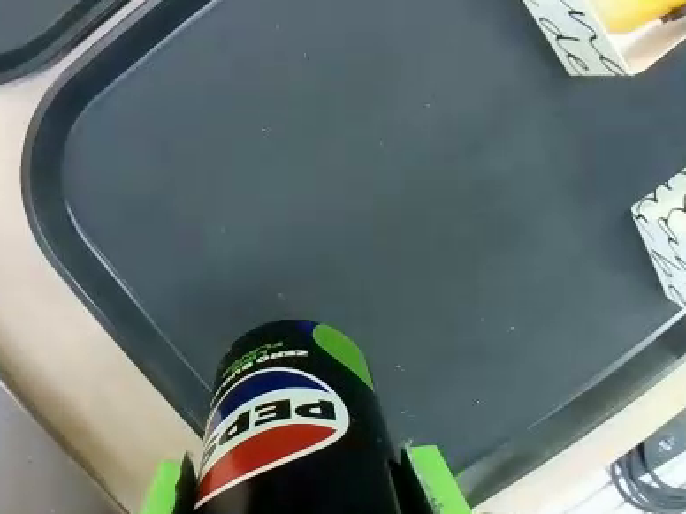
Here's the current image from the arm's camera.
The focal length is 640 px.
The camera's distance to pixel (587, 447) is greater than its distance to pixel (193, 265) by 4.0 cm.
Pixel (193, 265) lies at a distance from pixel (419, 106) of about 11.4 cm.
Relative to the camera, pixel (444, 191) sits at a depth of 26.3 cm.
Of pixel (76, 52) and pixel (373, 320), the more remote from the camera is pixel (373, 320).
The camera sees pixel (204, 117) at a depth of 24.7 cm.
